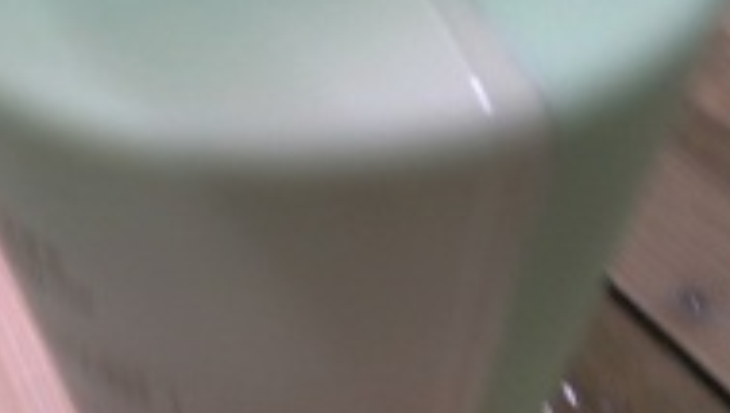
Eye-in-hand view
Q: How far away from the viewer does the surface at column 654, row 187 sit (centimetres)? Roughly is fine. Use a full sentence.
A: The camera sees the surface at column 654, row 187 at a depth of 31cm.
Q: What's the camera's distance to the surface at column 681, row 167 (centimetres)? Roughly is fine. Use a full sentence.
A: From the lens, the surface at column 681, row 167 is about 32cm away.
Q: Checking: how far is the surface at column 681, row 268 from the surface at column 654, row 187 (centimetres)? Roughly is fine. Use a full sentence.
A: Measured point to point, the surface at column 681, row 268 and the surface at column 654, row 187 are 4cm apart.
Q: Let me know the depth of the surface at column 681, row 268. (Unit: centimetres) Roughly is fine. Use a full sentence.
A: From the lens, the surface at column 681, row 268 is about 29cm away.
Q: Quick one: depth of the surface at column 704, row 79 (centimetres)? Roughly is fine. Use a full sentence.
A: The z-distance from the camera to the surface at column 704, row 79 is 34cm.
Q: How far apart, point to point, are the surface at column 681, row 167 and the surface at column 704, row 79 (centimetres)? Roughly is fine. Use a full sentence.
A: The 3D distance between the surface at column 681, row 167 and the surface at column 704, row 79 comes to 4cm.
